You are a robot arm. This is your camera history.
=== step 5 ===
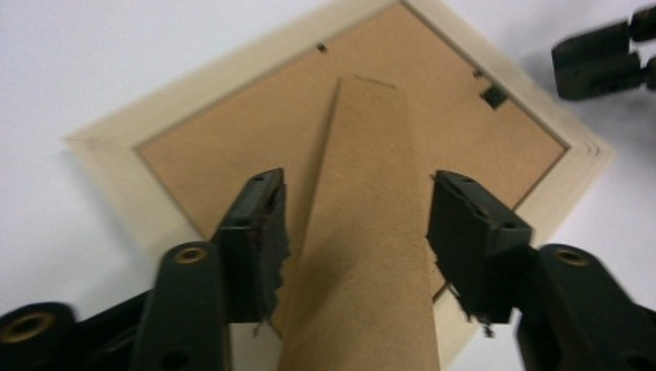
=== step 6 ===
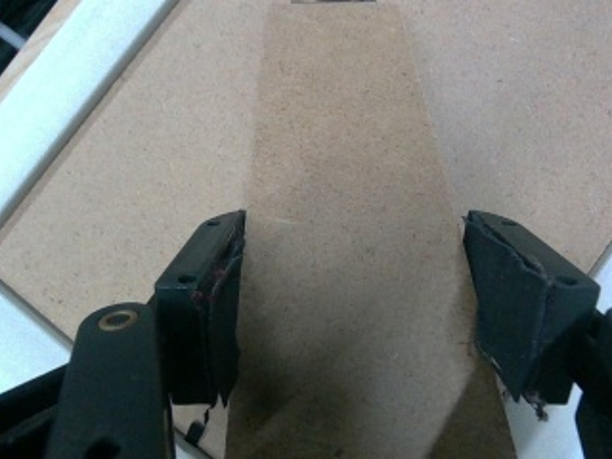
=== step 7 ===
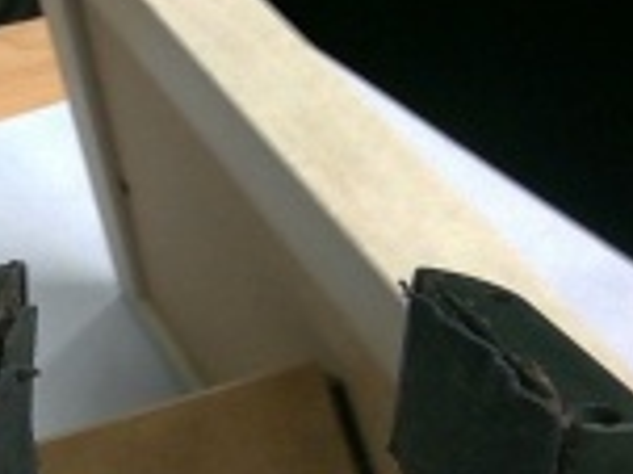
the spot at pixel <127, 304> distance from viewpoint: 372 mm
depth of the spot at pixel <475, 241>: 142 mm
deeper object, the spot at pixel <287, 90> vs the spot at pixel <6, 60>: The spot at pixel <6, 60>
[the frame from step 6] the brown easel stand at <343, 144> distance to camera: 119 mm
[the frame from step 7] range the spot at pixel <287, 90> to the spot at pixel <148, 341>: 220 mm
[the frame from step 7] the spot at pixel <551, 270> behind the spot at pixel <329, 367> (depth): 319 mm
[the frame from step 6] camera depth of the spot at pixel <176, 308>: 72 mm
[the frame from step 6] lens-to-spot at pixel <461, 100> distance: 152 mm
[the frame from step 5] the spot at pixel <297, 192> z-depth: 177 mm
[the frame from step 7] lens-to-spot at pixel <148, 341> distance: 362 mm
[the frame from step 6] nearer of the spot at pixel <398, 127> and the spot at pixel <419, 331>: The spot at pixel <419, 331>
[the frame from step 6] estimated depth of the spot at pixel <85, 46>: 172 mm
